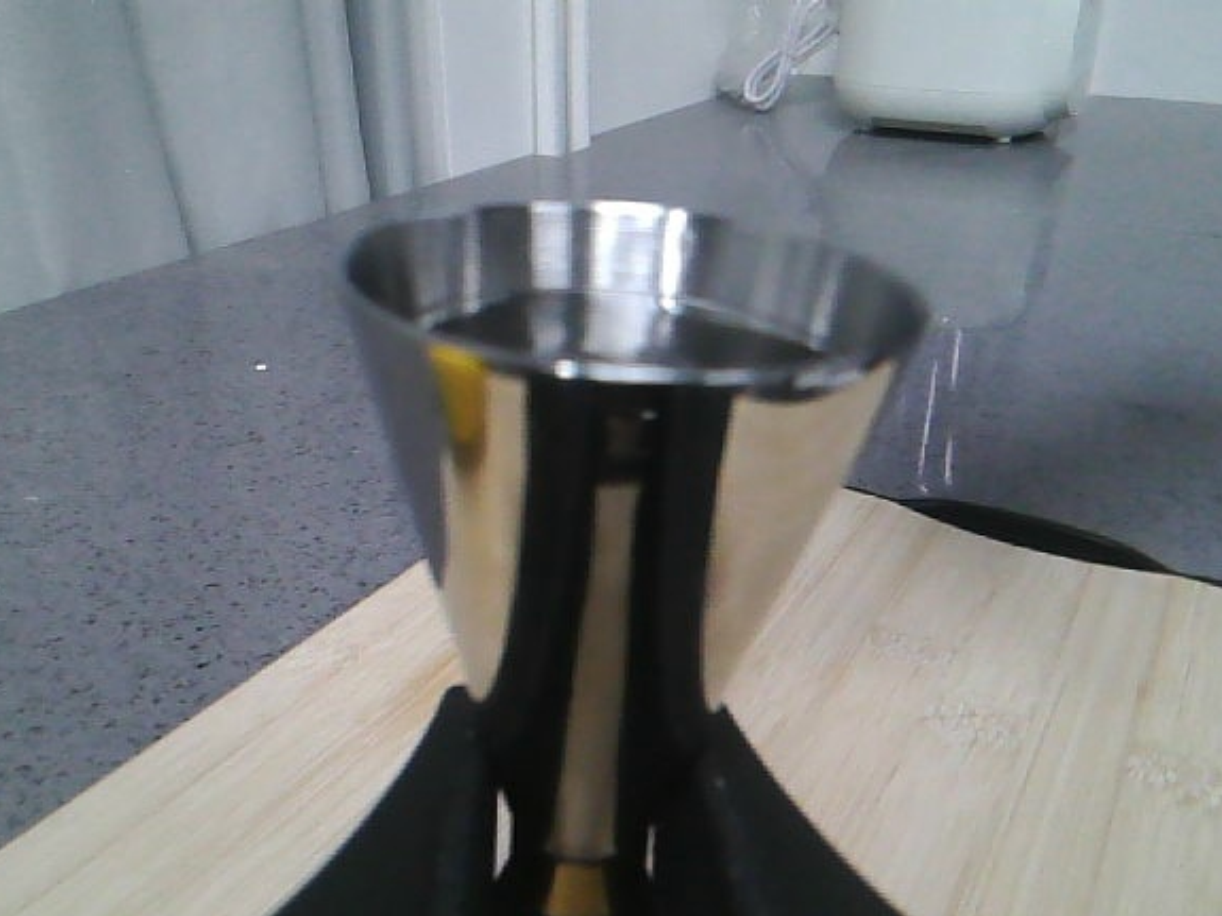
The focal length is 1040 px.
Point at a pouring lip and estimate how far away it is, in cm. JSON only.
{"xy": [827, 370], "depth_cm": 6.8}
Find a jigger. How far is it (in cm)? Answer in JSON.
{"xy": [630, 392], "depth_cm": 6.3}
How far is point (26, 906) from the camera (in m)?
0.192
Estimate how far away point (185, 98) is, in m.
0.602
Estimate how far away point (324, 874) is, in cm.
7.2
